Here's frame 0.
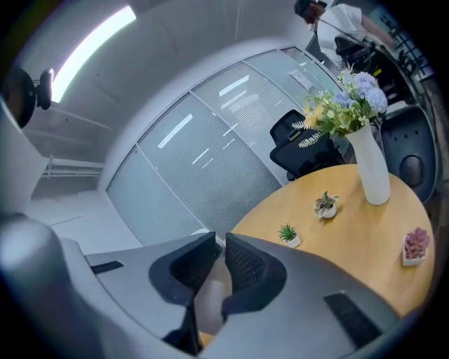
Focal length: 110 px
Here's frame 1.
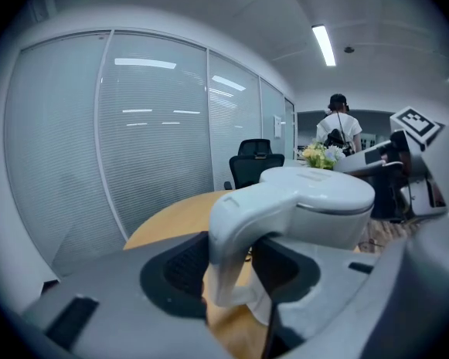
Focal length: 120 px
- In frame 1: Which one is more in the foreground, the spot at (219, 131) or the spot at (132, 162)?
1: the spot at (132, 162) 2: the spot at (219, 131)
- 1: the spot at (132, 162)
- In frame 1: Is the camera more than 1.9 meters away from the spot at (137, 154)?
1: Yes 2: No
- 2: No
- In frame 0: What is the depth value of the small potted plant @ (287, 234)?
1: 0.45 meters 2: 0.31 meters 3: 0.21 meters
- 2: 0.31 meters
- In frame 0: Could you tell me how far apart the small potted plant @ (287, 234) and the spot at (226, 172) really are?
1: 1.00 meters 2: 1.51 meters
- 1: 1.00 meters
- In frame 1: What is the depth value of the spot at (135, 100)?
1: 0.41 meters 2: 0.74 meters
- 2: 0.74 meters
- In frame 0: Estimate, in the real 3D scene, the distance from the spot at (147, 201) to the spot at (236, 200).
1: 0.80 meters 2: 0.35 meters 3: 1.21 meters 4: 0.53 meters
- 3: 1.21 meters
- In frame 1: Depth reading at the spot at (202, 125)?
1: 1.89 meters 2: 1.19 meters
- 2: 1.19 meters
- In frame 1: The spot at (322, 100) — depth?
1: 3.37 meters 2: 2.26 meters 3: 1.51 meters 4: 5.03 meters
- 2: 2.26 meters
